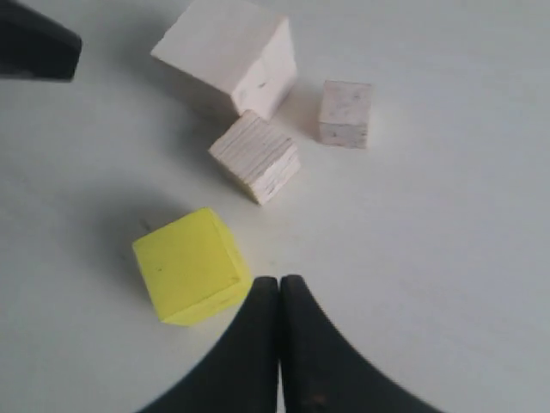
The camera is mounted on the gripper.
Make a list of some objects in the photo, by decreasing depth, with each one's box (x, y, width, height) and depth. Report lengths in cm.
- wooden block: [319, 81, 53, 67], 33.7 cm
- wooden block: [209, 110, 91, 95], 32.1 cm
- wooden block: [151, 0, 145, 121], 32.1 cm
- yellow cube: [132, 208, 120, 117], 28.7 cm

